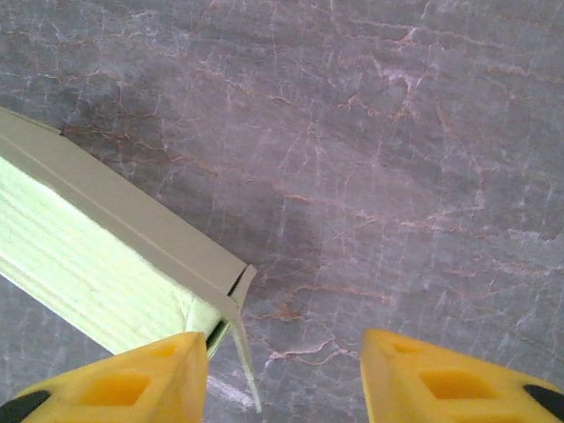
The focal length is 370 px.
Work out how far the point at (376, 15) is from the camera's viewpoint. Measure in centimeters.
roughly 23 centimeters

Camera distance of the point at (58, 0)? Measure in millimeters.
roughly 232 millimeters

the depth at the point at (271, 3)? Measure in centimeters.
roughly 23 centimeters

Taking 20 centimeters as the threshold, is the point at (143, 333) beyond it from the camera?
no

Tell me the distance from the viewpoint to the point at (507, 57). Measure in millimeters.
roughly 234 millimeters

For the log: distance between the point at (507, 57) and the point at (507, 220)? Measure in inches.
roughly 4 inches

